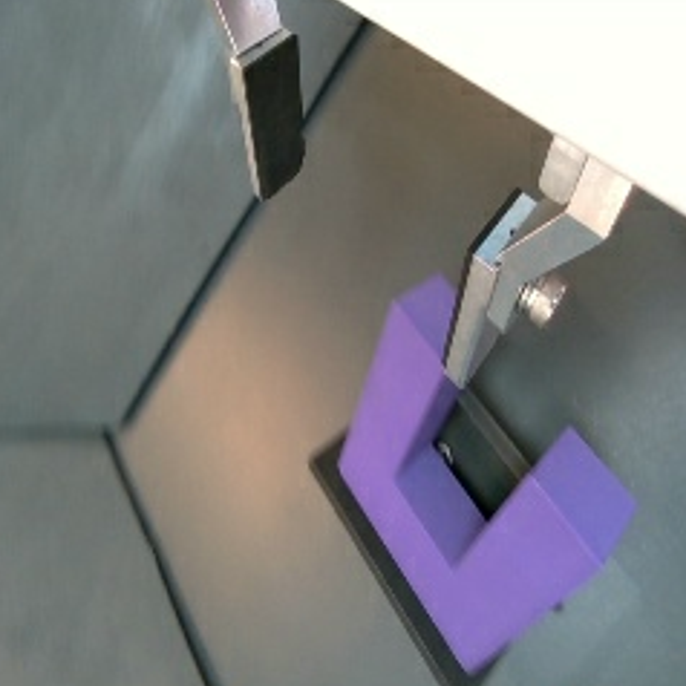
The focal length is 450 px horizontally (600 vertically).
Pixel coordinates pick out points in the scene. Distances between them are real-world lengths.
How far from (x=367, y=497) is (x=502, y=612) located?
0.260ft

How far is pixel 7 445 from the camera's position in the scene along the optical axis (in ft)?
1.167

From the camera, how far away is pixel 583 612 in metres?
0.222

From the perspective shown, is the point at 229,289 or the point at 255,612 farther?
the point at 229,289

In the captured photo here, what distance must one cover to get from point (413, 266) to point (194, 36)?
0.186 m

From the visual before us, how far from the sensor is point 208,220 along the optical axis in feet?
1.084

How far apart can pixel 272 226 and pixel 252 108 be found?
0.192m

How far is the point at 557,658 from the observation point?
22.4 cm

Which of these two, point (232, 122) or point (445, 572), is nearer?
point (445, 572)

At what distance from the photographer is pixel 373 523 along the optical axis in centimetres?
24.0

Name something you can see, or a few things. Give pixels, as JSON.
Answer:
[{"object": "matte purple U-shaped block", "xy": [474, 502]}]

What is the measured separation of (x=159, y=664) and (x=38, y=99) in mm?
298

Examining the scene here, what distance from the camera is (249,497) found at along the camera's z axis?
0.312 meters

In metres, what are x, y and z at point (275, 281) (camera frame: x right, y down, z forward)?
(-0.049, -0.033, 0.322)

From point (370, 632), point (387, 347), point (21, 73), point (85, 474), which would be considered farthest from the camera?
point (85, 474)

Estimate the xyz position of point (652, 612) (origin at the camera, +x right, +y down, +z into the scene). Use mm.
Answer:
(146, 95, 210)

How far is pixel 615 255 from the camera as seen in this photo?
0.234 m

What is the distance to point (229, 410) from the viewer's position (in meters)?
0.328
